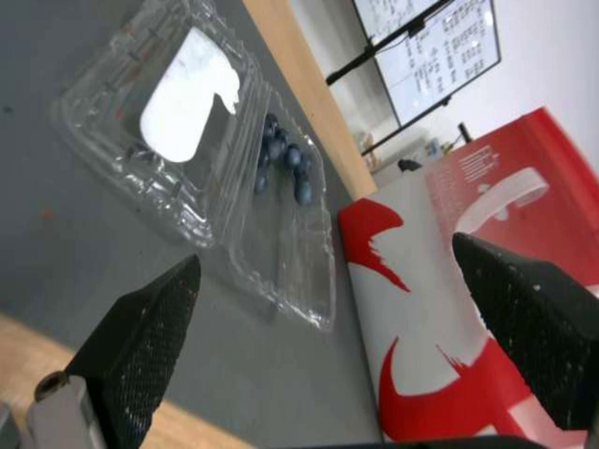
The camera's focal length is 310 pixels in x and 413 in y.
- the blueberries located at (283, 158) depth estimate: 33.9 cm
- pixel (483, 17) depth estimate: 230.1 cm
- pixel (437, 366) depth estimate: 34.9 cm
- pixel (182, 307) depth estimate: 10.5 cm
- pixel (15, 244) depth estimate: 12.2 cm
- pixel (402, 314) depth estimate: 38.3 cm
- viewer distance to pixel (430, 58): 248.1 cm
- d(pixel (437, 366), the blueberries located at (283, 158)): 25.3 cm
